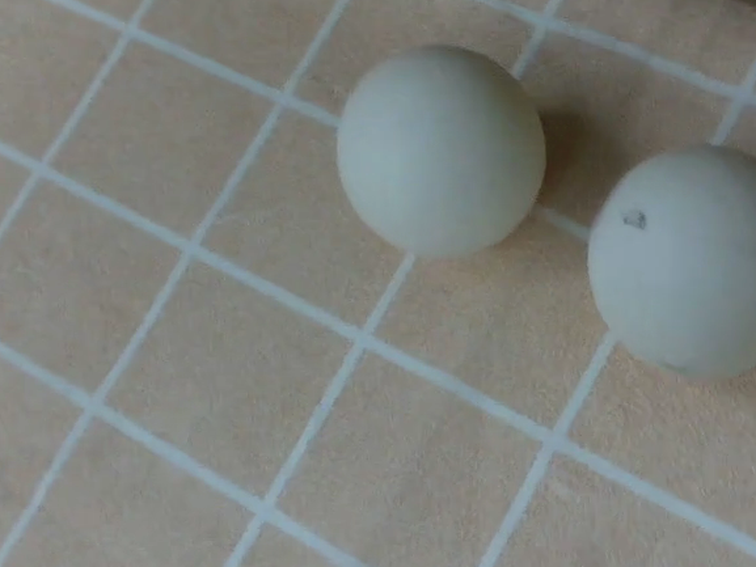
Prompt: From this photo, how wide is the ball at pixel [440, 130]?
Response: about 0.039 m

